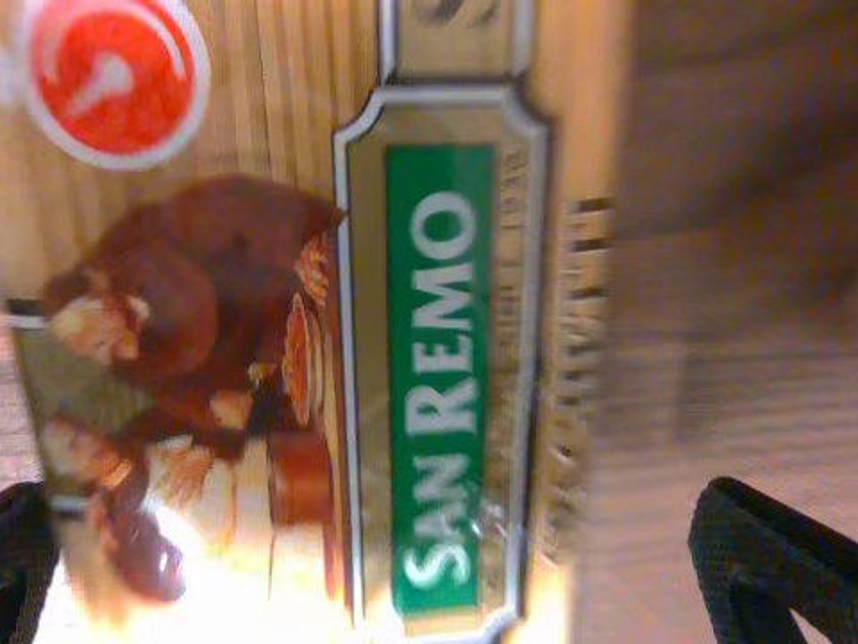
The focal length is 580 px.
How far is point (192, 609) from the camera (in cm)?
8.3
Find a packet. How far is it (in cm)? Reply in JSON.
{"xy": [297, 177], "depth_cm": 6.6}
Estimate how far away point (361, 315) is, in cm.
7.1
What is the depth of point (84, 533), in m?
0.080
